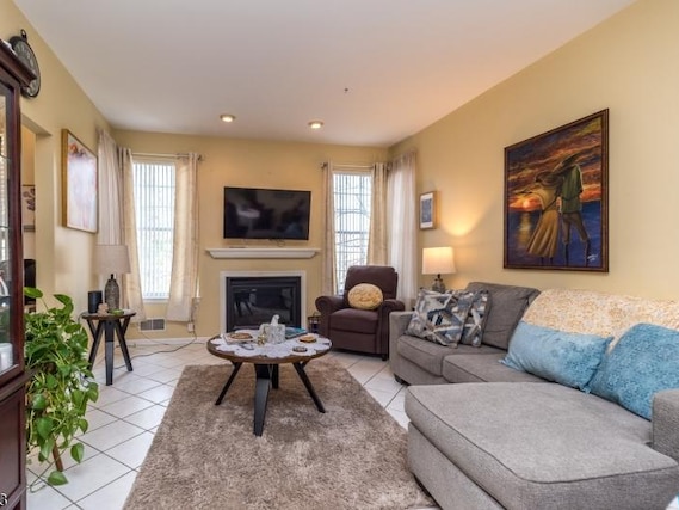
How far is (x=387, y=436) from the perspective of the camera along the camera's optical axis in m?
2.41

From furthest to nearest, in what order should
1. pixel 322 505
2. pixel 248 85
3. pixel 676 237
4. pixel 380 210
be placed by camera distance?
pixel 380 210
pixel 248 85
pixel 676 237
pixel 322 505

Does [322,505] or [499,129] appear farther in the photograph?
[499,129]

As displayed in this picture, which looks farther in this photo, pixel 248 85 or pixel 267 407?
pixel 248 85

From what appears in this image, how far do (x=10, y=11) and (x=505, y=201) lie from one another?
367cm

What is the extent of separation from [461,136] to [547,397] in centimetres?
281

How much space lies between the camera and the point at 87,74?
3114mm

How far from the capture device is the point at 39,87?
254 centimetres

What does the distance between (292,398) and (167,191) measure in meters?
3.15

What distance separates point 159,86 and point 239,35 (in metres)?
1.20

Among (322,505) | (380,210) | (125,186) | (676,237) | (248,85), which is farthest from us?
(380,210)

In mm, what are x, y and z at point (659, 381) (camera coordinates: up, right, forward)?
(-538, 1357, 1698)

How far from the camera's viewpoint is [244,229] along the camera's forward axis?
487 cm

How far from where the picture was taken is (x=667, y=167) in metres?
2.24

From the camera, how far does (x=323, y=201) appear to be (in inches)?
204

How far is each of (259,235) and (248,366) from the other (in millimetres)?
1721

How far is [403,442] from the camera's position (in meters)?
2.34

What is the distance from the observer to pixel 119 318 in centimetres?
335

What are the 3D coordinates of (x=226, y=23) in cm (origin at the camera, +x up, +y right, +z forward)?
(148, -73, 245)

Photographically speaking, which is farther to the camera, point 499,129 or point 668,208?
point 499,129

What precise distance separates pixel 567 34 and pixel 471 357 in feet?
7.48

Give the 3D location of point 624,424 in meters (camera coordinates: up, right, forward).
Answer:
(-0.70, 1.17, 1.64)

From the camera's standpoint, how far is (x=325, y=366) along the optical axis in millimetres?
3861
